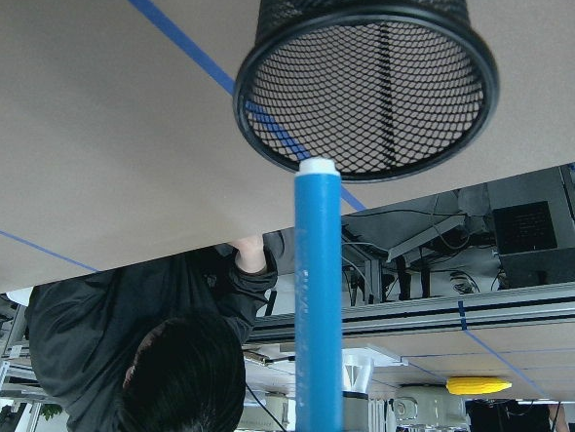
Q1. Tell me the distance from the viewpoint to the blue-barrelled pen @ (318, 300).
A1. about 127 millimetres

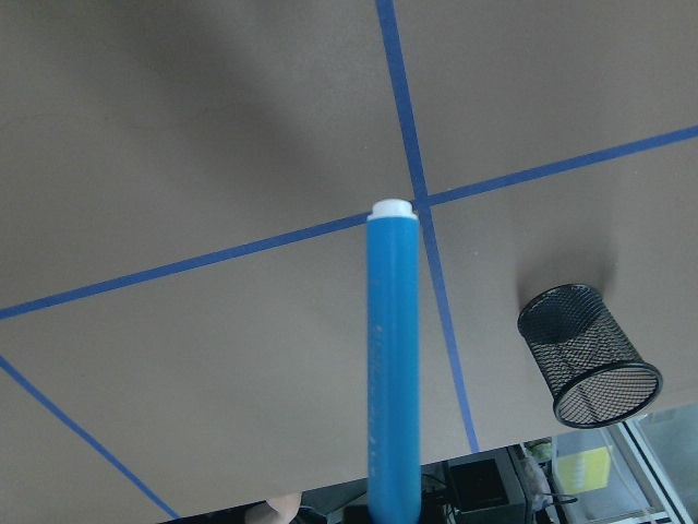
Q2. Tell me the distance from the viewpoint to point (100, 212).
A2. about 369 millimetres

